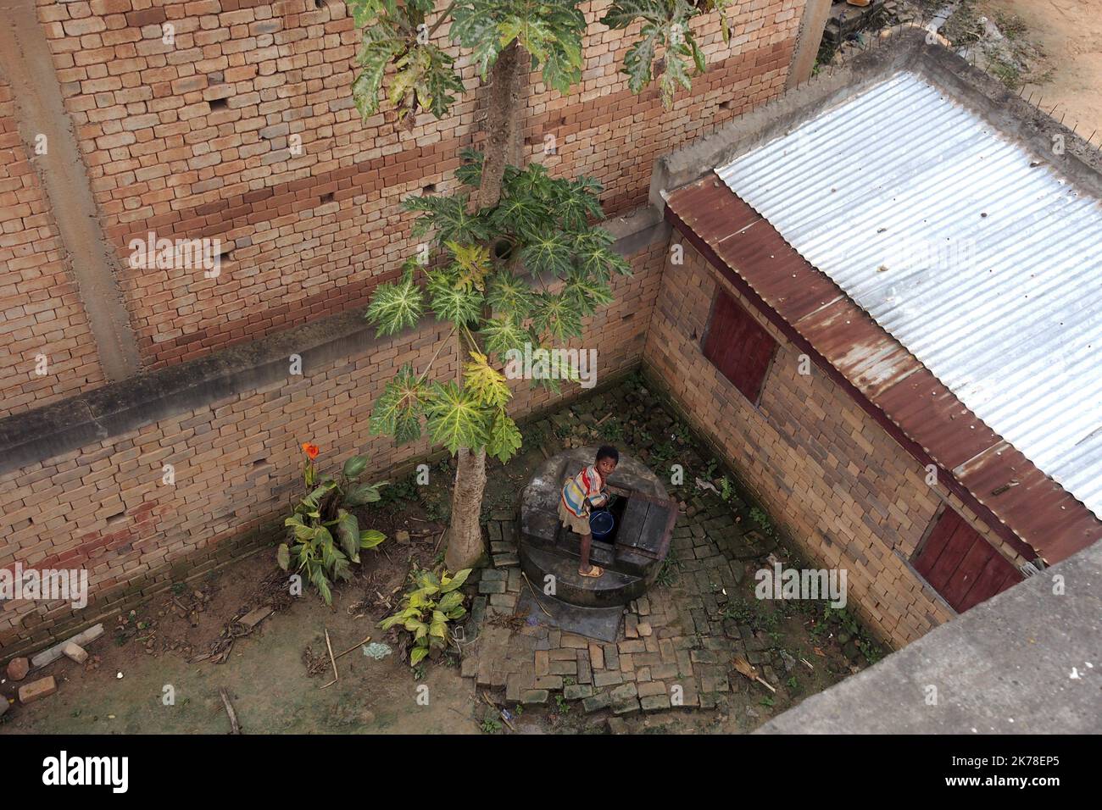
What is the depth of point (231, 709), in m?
8.56
